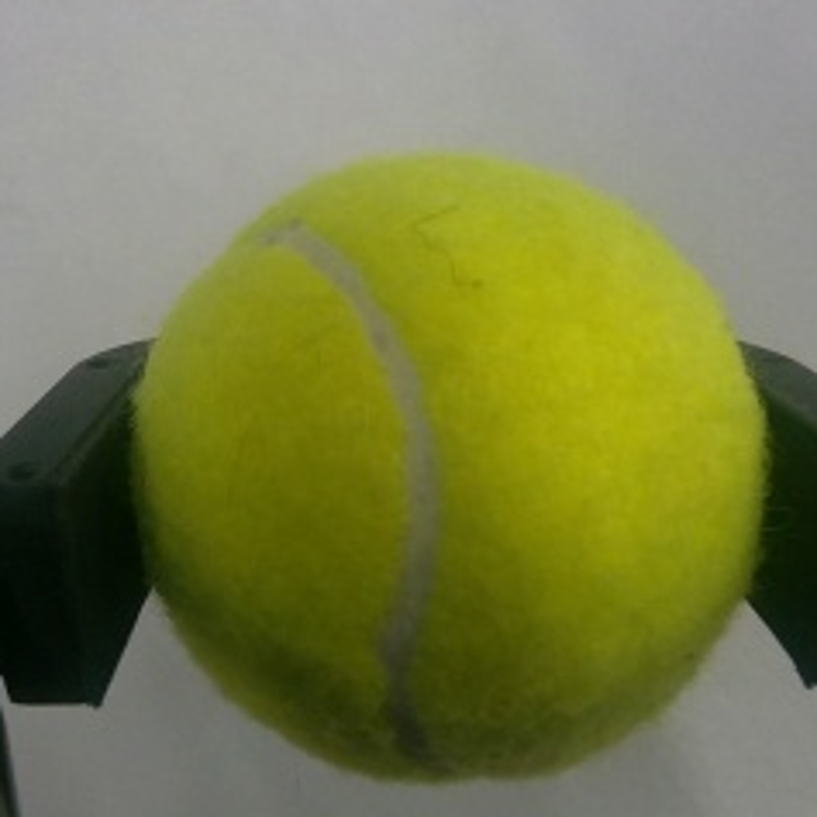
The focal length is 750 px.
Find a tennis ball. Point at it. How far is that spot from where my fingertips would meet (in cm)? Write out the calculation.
Where the fingertips would meet: pixel (433, 446), depth ≈ 11.2 cm
Tennis ball: pixel (449, 411), depth ≈ 6.4 cm
Forward = object depth − fingertip depth = 6.4 − 11.2 = -4.8 cm
Right of the fingertips ≈ -0.2 cm
Down from the fingertips ≈ -0.6 cm
Distance = √(forward² + right² + down²) = √((-4.8)² + (-0.2)² + (-0.6)²) = 4.8 cm
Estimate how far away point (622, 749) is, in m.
0.139
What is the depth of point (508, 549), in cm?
6.3
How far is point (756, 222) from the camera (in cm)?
14.6
